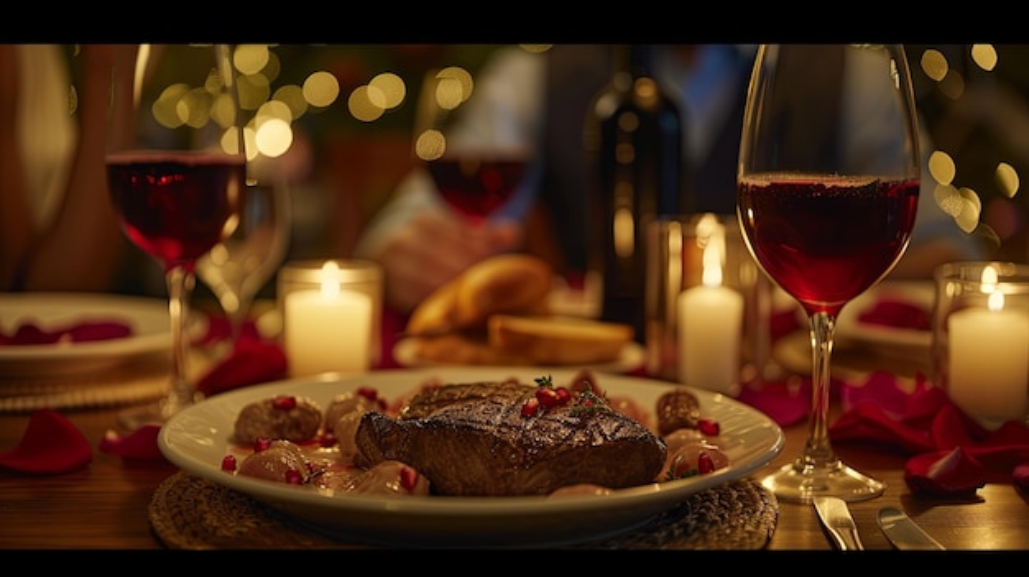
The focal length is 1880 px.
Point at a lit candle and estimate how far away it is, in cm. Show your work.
Position in the image: (710, 323)
Opposite edges: (710, 222), (710, 388)
Apparent span = 388 - 222 = 166 px
Actual span: about 12.1 cm
Distance from the camera = focal length * actual span / apparent span = 1880 * 12.1 / 166 = 137.0 cm
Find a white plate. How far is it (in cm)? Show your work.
Position in the image: (464, 515)
Opposite edges: (163, 451), (770, 461)
Apparent span = sqrt((770 - 163)^2 + (461 - 451)^2) = 607 px
Actual span: about 28.3 cm
Distance from the camera = focal length * actual span / apparent span = 1880 * 28.3 / 607 = 87.7 cm
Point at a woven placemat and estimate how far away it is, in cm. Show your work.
Position in the image: (267, 526)
Opposite edges: (148, 512), (775, 521)
Apparent span = sqrt((775 - 148)^2 + (521 - 512)^2) = 627 px
Actual span: about 31.0 cm
Distance from the camera = focal length * actual span / apparent span = 1880 * 31.0 / 627 = 93.0 cm
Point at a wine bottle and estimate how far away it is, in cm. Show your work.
Position in the image: (630, 176)
Opposite edges: (636, 337), (640, 45)
Apparent span = sqrt((640 - 636)^2 + (337 - 45)^2) = 292 px
Actual span: about 23.6 cm
Distance from the camera = focal length * actual span / apparent span = 1880 * 23.6 / 292 = 151.9 cm
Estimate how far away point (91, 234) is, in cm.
206.8
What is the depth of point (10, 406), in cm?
122.4
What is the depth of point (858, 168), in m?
1.02
